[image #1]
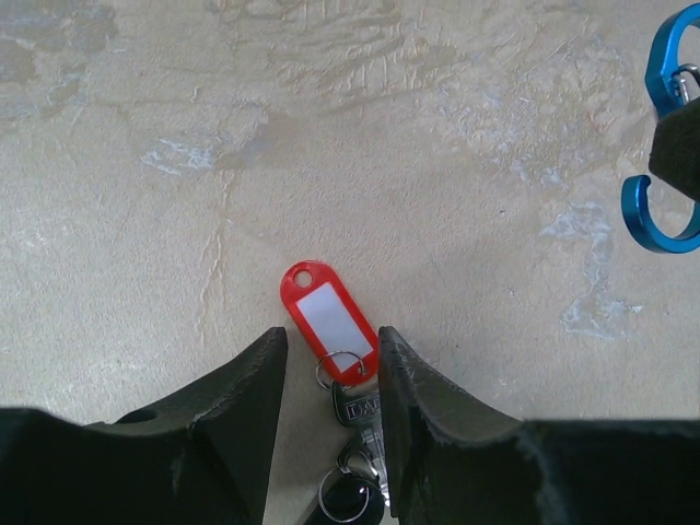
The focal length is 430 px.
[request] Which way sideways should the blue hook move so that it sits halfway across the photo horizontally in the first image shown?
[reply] left
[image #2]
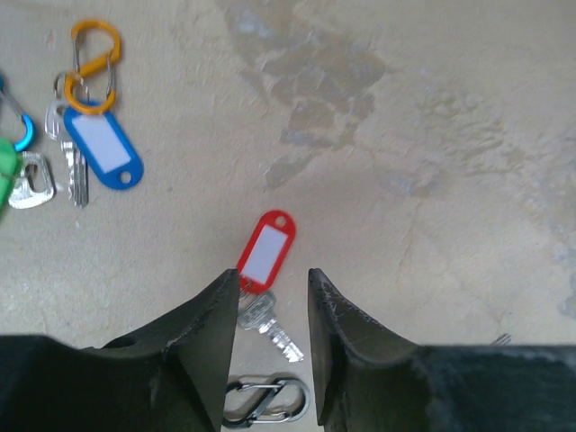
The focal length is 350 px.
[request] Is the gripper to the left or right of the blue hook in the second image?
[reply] right
